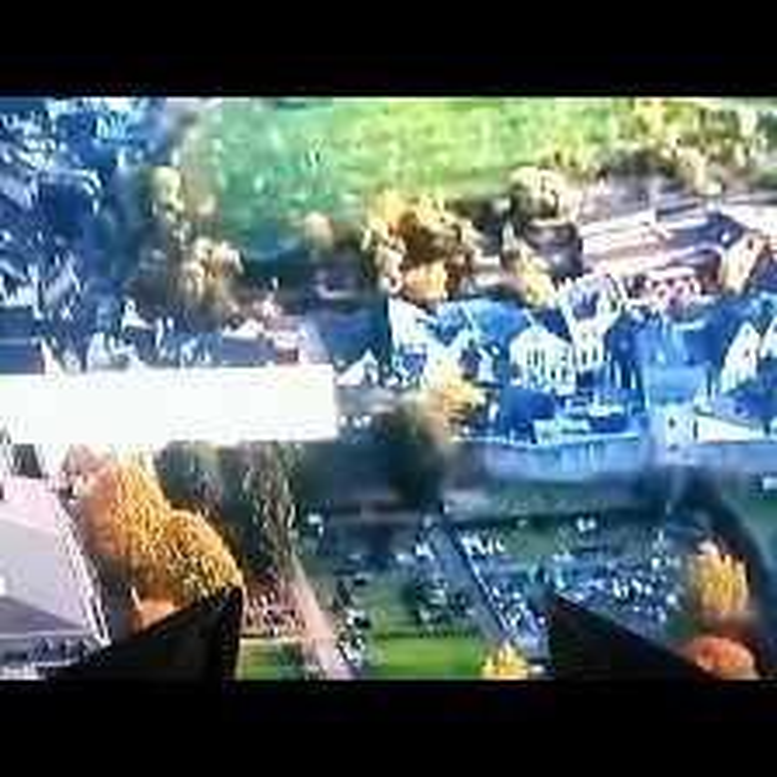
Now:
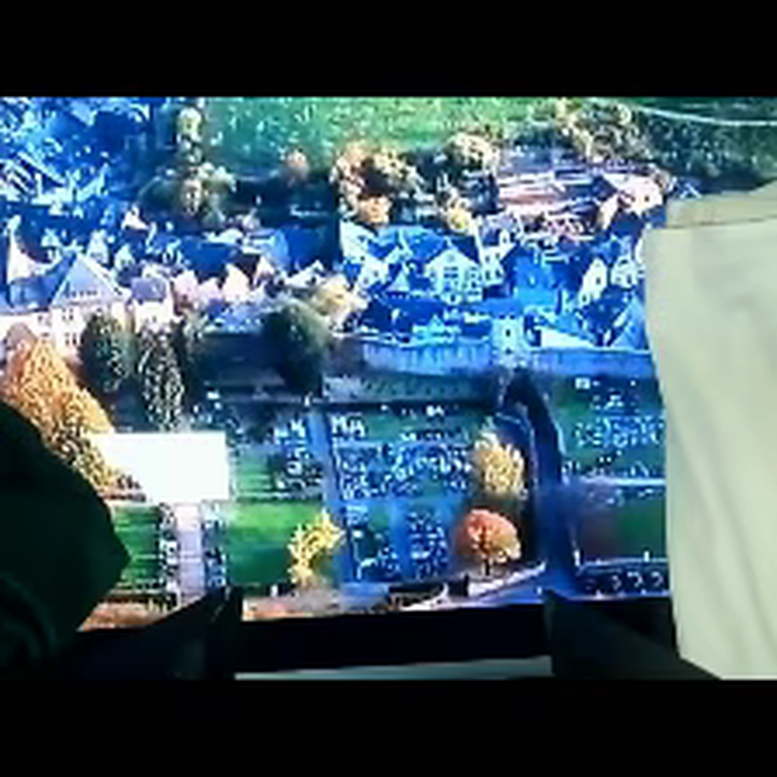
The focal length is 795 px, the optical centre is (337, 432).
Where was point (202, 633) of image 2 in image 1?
on the gripper
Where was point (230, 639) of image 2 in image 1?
on the gripper
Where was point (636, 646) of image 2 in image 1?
on the gripper
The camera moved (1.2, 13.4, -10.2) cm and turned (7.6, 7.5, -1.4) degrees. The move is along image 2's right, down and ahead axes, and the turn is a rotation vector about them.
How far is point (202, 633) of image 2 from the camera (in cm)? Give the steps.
In image 1: it moves with the camera, so can't triangulate
Depth by eye ≈ 14.1 cm
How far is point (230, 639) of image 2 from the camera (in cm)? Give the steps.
In image 1: it moves with the camera, so can't triangulate
Depth by eye ≈ 15.9 cm
